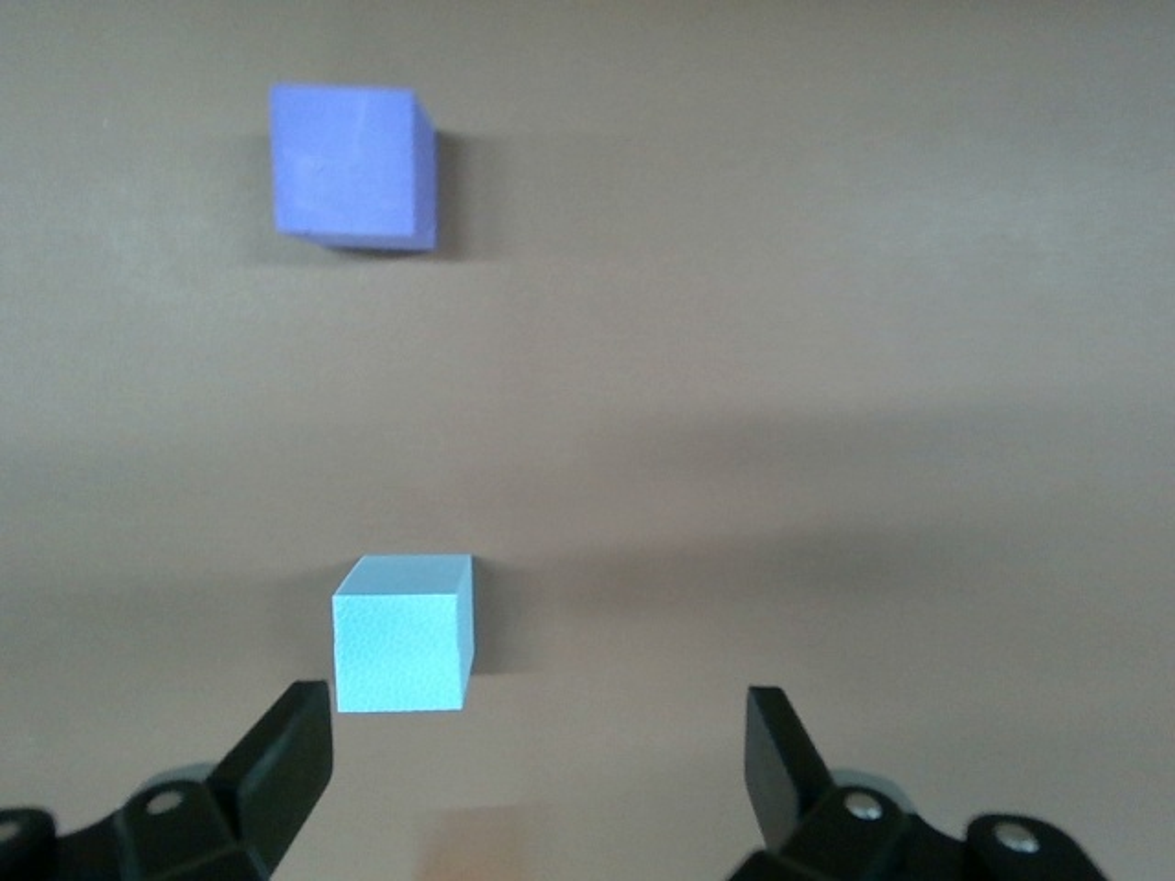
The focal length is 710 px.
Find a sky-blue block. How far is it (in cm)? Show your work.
Pixel: (406, 604)
Endpoints: (402, 555), (402, 711)
Span in pixels = 711 − 555 = 156 px
Real span ≈ 8.1 cm
Depth = focal length × real span ÷ span in pixels = 710 × 8.1 ÷ 156 = 36.9 cm
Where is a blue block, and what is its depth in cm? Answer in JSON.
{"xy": [353, 145], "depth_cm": 30.1}
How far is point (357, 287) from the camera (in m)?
0.37
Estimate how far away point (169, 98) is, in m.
0.35
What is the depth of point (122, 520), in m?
0.38
